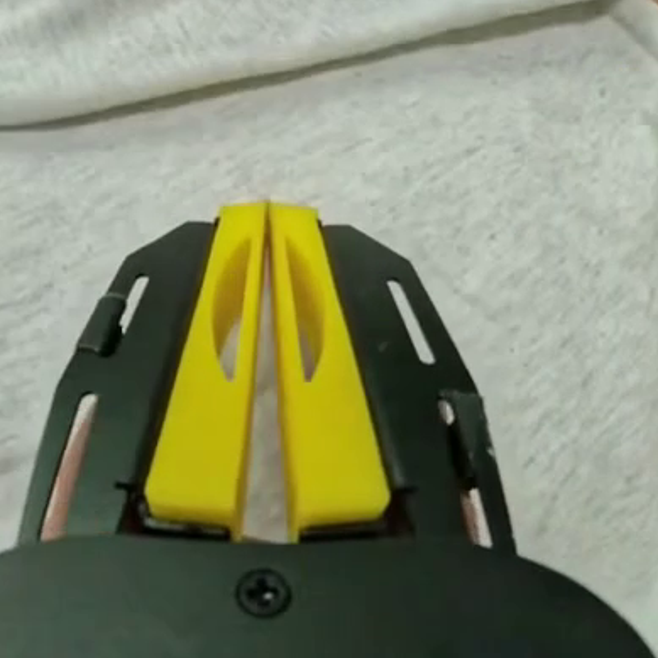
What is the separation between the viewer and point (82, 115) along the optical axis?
19.0 centimetres

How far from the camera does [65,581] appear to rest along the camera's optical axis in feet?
0.166

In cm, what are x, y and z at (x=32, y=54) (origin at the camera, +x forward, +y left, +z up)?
(18.2, 15.0, 13.4)

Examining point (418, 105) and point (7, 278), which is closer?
point (7, 278)

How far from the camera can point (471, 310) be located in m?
0.224

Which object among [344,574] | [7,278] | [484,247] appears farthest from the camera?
[484,247]

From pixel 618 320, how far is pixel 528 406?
80mm

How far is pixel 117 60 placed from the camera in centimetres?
19.4

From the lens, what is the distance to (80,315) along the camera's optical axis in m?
0.178

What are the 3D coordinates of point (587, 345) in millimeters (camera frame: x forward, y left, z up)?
(237, -137, -14)

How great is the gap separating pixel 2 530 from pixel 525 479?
0.744 feet

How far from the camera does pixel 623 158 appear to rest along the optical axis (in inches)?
10.63

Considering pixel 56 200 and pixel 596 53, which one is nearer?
pixel 56 200

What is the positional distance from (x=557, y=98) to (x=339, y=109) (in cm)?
15.3

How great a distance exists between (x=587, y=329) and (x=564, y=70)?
176mm

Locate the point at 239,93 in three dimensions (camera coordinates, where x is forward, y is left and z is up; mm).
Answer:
(213, 43, 116)

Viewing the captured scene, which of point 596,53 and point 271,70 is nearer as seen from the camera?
point 271,70

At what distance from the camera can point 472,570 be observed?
59mm

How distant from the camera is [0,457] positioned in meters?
0.161

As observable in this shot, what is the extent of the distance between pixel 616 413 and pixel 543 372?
0.056m

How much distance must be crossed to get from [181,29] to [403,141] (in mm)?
132

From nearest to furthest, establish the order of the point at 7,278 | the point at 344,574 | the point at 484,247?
1. the point at 344,574
2. the point at 7,278
3. the point at 484,247

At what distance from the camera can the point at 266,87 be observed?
8.57 inches
